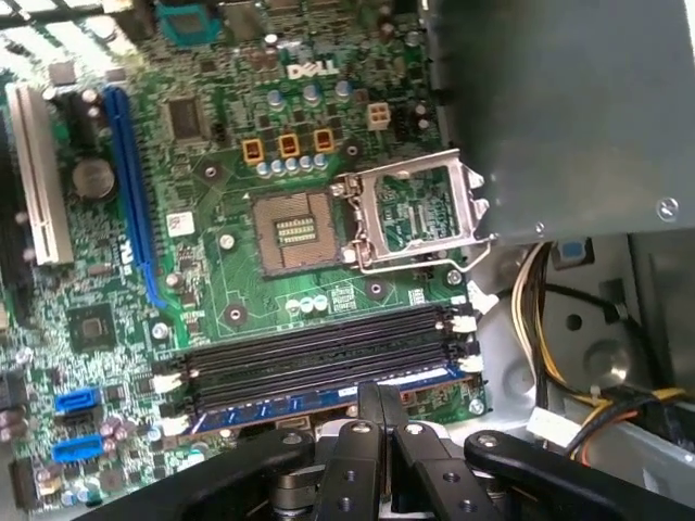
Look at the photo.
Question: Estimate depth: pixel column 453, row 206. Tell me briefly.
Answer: 22.0 cm or so.

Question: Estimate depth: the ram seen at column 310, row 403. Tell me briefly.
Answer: 20.7 cm or so.

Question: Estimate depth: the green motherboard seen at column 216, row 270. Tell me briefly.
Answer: 22.2 cm or so.

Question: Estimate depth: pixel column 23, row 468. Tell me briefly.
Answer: 21.0 cm or so.

